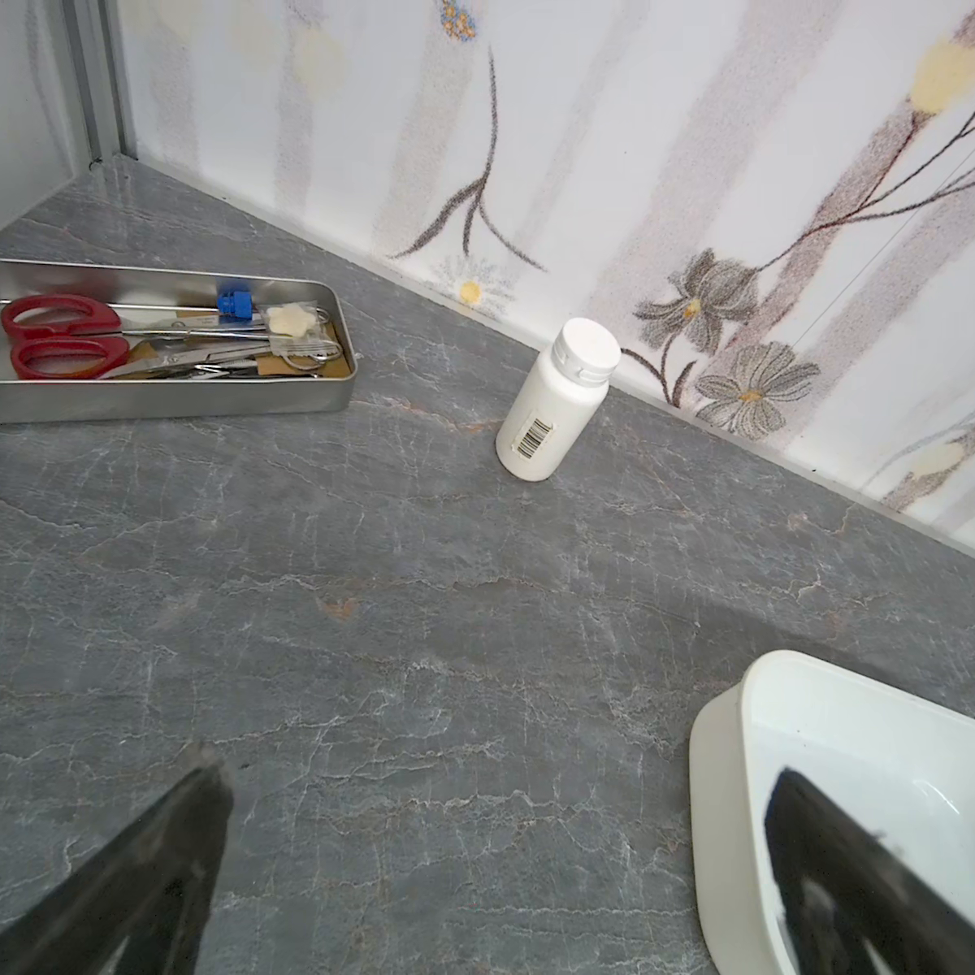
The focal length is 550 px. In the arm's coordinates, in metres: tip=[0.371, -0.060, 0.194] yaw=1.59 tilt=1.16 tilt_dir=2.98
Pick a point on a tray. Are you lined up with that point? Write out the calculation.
Tray: at (147, 292)
Going straight down, the gripper lands at: (322, 869)
Gap right in the image ≈ -0.162 m
Gap up in the image ≈ 0.281 m
Image right, in the arm's axes = (cos(yaw), sin(yaw)) = (cos(1.59), sin(1.59)) = (-0.019, 1.000)
Image up, in the arm's axes = (-sin(yaw), cos(yaw)) = (-1.000, -0.019)
Move = gap right * image right + gap up * image up = -0.162 * (-0.019, 1.000) + 0.281 * (-1.000, -0.019) = (-0.278, -0.167) m
New position = tip + move = (0.371, -0.060) + (-0.278, -0.167) = (0.093, -0.227) m
Length of the move = sqrt((-0.278)^2 + (-0.167)^2) = 0.324 m
Lined up (within 0.02 m)? 0.324 >= 0.02, so no
